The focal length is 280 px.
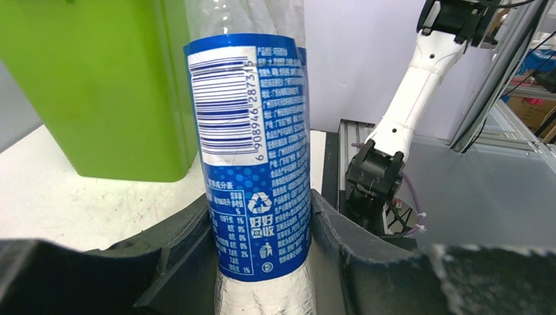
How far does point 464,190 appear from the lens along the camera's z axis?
0.608 metres

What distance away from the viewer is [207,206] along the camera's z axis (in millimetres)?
111

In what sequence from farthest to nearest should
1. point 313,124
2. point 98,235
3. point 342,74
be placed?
1. point 313,124
2. point 342,74
3. point 98,235

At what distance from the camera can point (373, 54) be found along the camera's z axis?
662 mm

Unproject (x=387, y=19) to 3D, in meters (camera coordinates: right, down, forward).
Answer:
(0.241, -0.308, 0.612)

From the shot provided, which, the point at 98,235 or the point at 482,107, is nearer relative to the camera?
the point at 98,235

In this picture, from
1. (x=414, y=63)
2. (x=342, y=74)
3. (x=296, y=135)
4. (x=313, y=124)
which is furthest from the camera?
(x=313, y=124)

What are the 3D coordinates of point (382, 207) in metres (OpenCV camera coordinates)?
(0.187, 0.082, 0.499)

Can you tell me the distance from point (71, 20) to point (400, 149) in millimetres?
482

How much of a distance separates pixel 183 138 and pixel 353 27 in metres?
0.444

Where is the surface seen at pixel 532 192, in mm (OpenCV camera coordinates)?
(563, 69, 616)

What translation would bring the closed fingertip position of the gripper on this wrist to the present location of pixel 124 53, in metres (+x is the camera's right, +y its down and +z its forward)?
(-0.204, -0.165, 0.238)

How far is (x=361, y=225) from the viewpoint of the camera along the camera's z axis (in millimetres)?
502

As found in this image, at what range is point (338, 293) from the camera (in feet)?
0.224

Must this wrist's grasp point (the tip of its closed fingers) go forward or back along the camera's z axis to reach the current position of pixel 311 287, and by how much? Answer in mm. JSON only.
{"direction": "back", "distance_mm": 38}

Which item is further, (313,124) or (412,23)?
(313,124)

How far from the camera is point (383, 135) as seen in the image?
0.437 meters

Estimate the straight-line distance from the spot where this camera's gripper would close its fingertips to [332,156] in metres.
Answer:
0.540

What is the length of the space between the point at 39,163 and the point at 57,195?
12.2 centimetres

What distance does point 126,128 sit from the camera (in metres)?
0.481

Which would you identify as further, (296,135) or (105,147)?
(105,147)

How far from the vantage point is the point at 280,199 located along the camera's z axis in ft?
0.313

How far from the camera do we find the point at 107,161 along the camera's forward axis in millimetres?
538

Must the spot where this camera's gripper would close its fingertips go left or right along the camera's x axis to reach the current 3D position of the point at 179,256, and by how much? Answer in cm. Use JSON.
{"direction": "left", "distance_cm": 2.0}

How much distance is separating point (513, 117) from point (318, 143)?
0.650m

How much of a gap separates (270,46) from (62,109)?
515 millimetres

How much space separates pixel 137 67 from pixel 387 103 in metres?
0.588
